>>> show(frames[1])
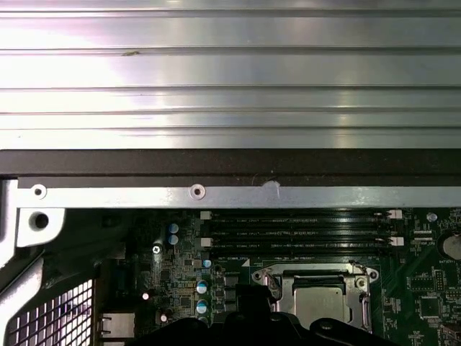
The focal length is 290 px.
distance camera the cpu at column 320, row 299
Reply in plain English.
About 0.221 meters.

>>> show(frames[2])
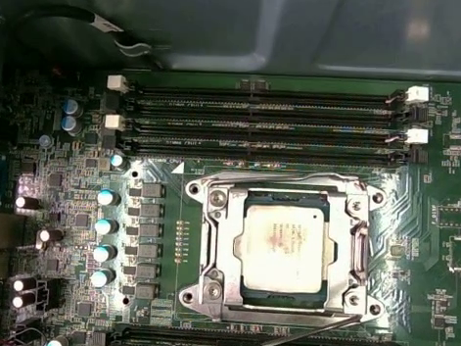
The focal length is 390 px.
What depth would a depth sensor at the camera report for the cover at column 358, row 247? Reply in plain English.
Looks like 0.193 meters.

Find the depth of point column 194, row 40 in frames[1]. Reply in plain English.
I'd estimate 0.281 meters.

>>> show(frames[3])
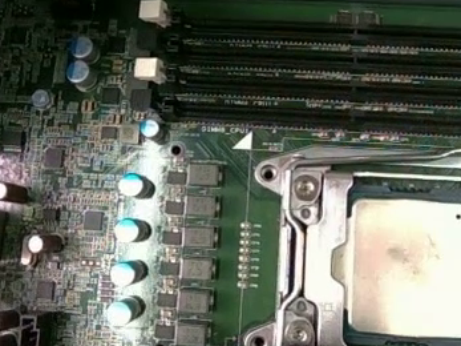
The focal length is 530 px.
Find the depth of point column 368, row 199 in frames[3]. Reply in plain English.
I'd estimate 0.168 meters.

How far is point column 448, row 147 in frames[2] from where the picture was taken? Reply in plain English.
About 0.206 meters from the camera.

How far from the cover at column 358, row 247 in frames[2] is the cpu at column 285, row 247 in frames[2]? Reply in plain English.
Estimated: 0.036 meters.

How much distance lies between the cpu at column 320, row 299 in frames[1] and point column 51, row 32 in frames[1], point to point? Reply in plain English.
I get 0.351 meters.

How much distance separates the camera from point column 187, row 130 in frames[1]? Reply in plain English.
It's about 0.272 meters away.

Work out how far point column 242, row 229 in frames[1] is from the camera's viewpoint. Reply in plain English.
0.232 meters, roughly.

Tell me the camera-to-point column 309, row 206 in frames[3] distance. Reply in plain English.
Around 0.172 meters.

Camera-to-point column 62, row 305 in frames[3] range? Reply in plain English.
0.181 meters.

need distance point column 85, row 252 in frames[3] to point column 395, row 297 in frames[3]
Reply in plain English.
I get 0.103 meters.

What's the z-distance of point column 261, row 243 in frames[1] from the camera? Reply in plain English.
About 0.232 meters.

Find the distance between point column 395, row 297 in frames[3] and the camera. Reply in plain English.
Point column 395, row 297 in frames[3] sits about 0.164 meters away.

